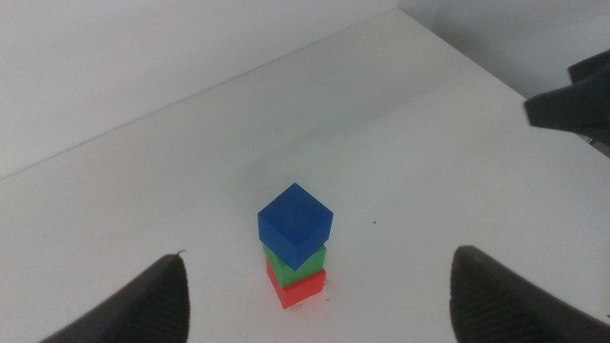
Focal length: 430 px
To bring the tool in line with the green cube at (287, 275), nudge it left.
In the gripper's forward direction, the gap from the tips to the blue cube at (295, 218) measures 9.7 in.
To line up with the blue cube at (295, 218), the gripper must shift left.
Along where the gripper points, the separation between its tips and the green cube at (287, 275) is 10.2 in.
